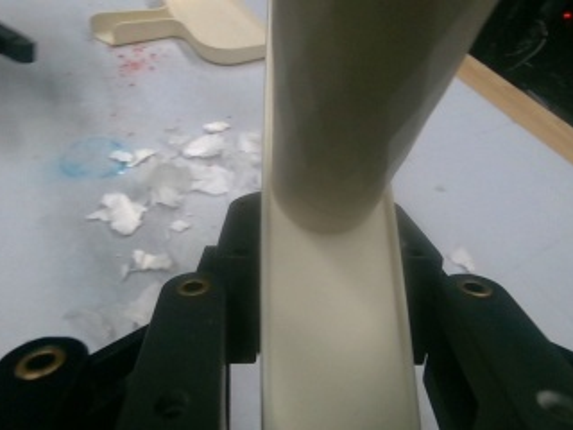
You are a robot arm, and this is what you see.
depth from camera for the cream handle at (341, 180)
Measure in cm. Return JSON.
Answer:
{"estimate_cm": 7.6}
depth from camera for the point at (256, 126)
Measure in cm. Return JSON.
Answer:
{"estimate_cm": 34.1}
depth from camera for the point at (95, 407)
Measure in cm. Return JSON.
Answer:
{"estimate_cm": 6.0}
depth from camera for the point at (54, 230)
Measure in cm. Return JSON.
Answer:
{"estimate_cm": 24.8}
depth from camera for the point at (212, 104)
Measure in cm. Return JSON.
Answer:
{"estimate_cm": 35.1}
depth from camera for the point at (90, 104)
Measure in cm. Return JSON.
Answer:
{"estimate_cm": 32.9}
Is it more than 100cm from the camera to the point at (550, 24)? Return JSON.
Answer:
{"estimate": true}
